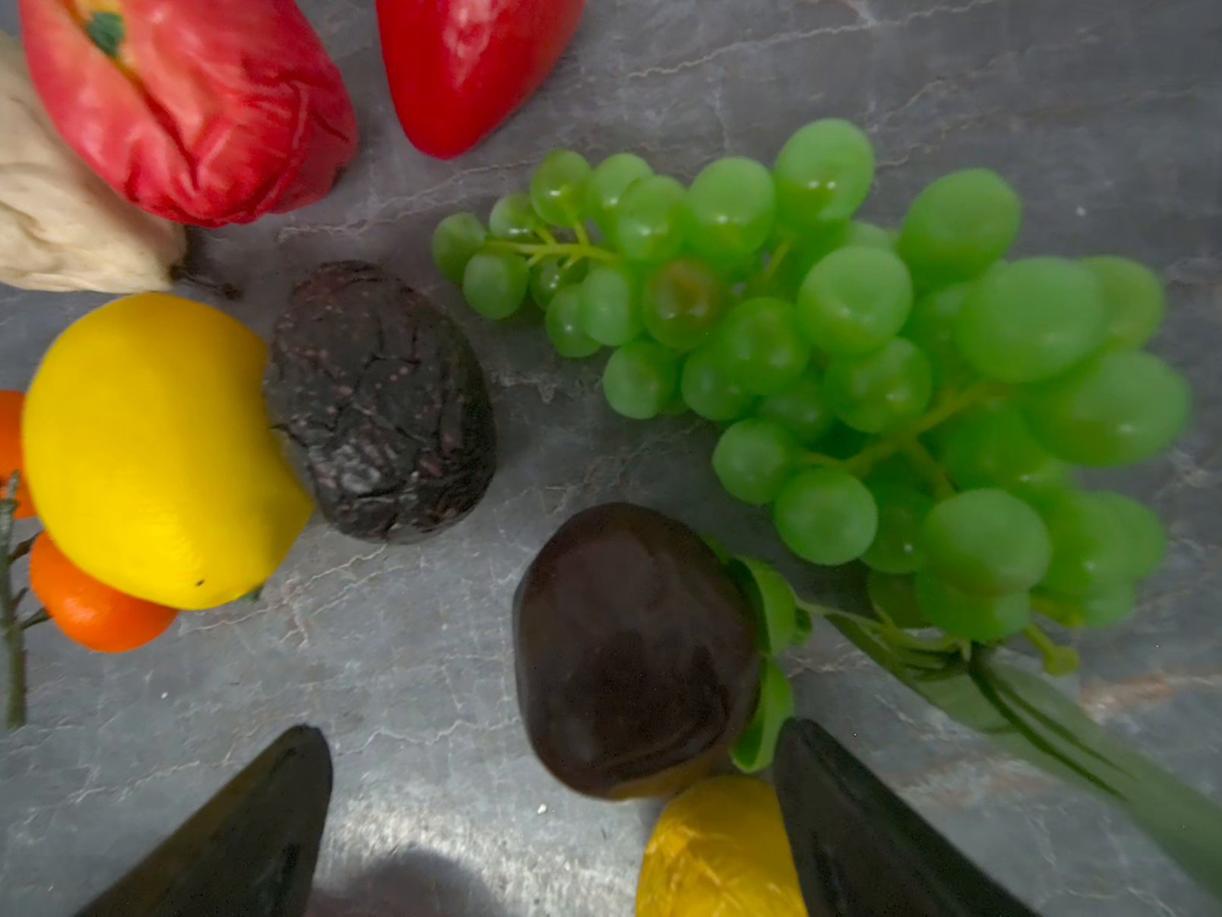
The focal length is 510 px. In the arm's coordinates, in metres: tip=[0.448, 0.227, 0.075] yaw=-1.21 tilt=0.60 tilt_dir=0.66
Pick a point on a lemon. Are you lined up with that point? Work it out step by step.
Lemon: pixel (172, 501)
Where the gripper would land if it went straight down: (548, 737)
Gap right in the image ~ -0.092 m
Gap up in the image ~ 0.042 m
Image right, in the arm's axes = (cos(yaw), sin(yaw)) = (cos(-1.21), sin(-1.21)) = (0.353, -0.936)
Image up, in the arm's axes = (-sin(yaw), cos(yaw)) = (0.936, 0.353)
Move = gap right * image right + gap up * image up = -0.092 * (0.353, -0.936) + 0.042 * (0.936, 0.353) = (0.007, 0.101) m
Goal = tip + move = (0.448, 0.227) + (0.007, 0.101) = (0.455, 0.328) m
Distance to move = sqrt(0.007**2 + 0.101**2) = 0.101 m
Lined up (within 0.02 m)? 0.101 >= 0.02, so no
